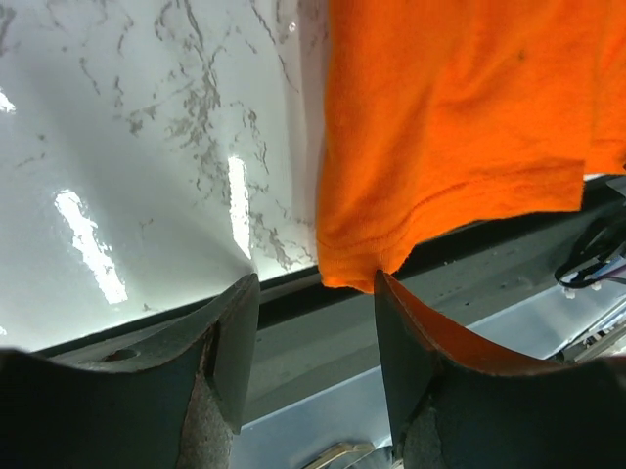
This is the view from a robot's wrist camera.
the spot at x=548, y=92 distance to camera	13.2cm
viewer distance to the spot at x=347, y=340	23.2cm
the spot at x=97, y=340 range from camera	13.9cm
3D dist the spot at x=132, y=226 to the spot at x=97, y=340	5.8cm
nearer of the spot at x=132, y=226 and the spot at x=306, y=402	the spot at x=132, y=226
